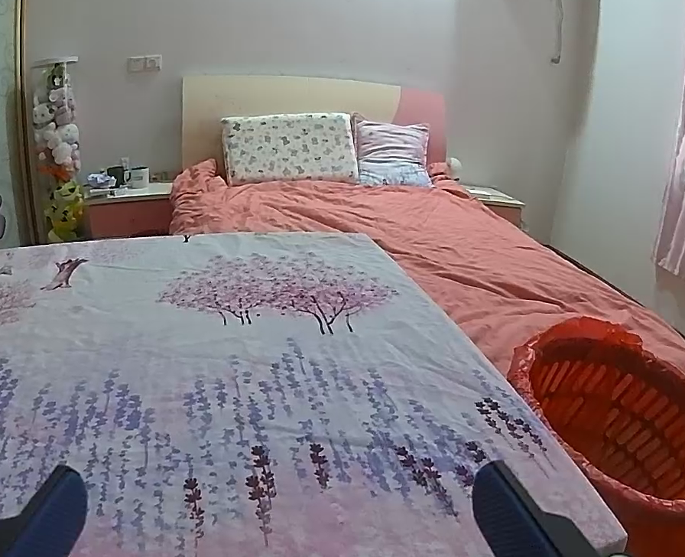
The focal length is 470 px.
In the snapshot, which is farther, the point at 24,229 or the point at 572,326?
the point at 24,229

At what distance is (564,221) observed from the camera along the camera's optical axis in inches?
123.76

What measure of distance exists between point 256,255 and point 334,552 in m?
0.439

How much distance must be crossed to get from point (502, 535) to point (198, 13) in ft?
8.455

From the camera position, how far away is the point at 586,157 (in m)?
2.908

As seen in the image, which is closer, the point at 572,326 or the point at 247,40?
the point at 572,326

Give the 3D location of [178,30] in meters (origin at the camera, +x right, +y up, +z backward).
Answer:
(-0.788, 1.313, -2.089)

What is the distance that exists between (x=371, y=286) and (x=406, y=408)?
0.720ft

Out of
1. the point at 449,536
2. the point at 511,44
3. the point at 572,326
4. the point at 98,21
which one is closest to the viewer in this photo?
the point at 449,536

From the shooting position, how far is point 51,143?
192.1 cm

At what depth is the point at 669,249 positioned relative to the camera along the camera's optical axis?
7.396 feet

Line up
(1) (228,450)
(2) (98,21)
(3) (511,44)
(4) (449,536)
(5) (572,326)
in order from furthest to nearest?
(3) (511,44) → (2) (98,21) → (5) (572,326) → (1) (228,450) → (4) (449,536)

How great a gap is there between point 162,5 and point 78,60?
514 mm

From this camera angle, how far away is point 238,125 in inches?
85.96

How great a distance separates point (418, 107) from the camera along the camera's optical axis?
100.60 inches

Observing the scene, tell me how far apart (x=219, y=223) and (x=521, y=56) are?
2344 millimetres

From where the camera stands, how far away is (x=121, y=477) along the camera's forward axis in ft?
0.796

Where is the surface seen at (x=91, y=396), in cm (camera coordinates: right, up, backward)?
(-18.6, -8.4, -30.6)

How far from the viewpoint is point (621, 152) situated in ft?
8.541

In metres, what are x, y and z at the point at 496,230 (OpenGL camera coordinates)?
(0.641, 0.209, -1.886)

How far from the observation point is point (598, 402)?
514 millimetres

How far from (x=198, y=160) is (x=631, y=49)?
9.098 feet

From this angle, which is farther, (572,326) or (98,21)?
(98,21)
